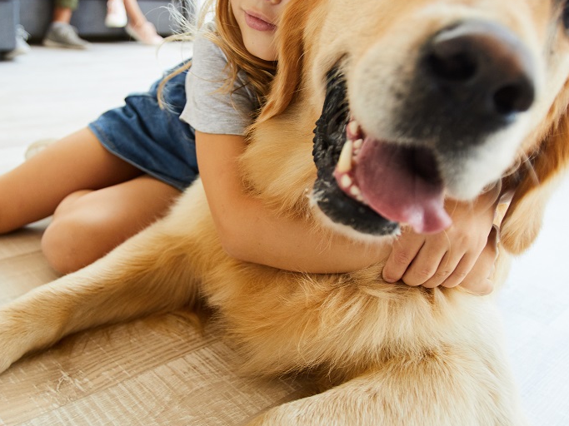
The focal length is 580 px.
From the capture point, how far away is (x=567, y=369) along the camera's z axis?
1336 millimetres

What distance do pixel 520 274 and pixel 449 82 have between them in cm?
117

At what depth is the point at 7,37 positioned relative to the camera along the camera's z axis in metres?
4.46

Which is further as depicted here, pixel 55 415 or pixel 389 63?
pixel 55 415

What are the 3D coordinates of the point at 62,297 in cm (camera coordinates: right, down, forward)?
(-46, 17, 113)

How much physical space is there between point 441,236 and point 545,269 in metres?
0.89

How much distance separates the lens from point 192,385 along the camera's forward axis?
1.09m

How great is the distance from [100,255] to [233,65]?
1.93 feet

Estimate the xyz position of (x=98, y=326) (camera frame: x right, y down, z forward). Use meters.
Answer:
(-0.41, 0.25, 1.23)

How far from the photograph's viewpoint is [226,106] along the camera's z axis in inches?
49.1

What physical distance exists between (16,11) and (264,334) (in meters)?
4.49

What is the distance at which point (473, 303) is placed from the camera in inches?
45.2

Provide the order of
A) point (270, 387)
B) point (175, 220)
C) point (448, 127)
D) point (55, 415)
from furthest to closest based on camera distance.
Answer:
point (175, 220), point (270, 387), point (55, 415), point (448, 127)

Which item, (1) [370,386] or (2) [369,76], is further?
(1) [370,386]

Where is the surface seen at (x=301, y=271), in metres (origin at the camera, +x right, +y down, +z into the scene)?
(0.03, 0.11, 1.13)

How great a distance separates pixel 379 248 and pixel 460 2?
0.45m

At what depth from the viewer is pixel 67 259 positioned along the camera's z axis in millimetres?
1400

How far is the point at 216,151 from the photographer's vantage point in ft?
3.98

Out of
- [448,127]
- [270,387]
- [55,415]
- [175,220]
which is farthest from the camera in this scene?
[175,220]

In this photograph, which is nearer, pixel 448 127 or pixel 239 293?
pixel 448 127

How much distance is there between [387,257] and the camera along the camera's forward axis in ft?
3.63

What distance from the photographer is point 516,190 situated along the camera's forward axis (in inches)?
44.0

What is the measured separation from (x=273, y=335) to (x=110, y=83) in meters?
3.21
